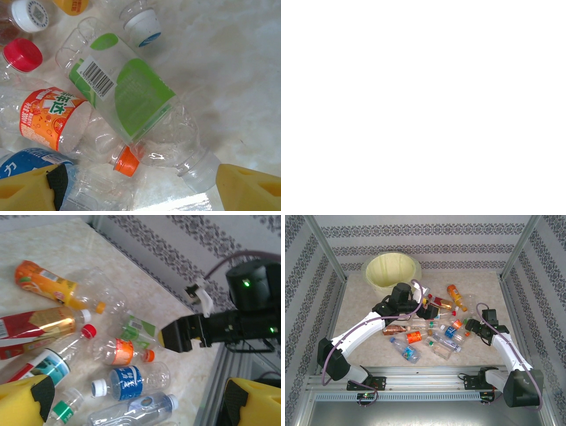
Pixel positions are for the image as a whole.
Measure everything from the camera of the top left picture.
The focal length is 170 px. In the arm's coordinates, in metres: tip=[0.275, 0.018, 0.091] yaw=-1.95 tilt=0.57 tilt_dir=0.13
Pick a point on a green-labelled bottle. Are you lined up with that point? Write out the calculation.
Green-labelled bottle: pixel (132, 101)
Where the gripper would land: (154, 157)
Gap right in the picture: about -0.014 m
Gap up in the picture: about 0.041 m
Picture right, in the arm's axes = (cos(yaw), sin(yaw)) = (cos(-1.95), sin(-1.95)) = (-0.370, -0.929)
Picture up, in the arm's axes = (-sin(yaw), cos(yaw)) = (0.929, -0.370)
Move = gap right * picture right + gap up * picture up = -0.014 * (-0.370, -0.929) + 0.041 * (0.929, -0.370) = (0.043, -0.002) m
New position = tip + move = (0.275, 0.018) + (0.043, -0.002) = (0.318, 0.016) m
Distance to move = sqrt(0.043^2 + (-0.002)^2) = 0.043 m
Lined up (within 0.02 m)? 0.043 >= 0.02, so no
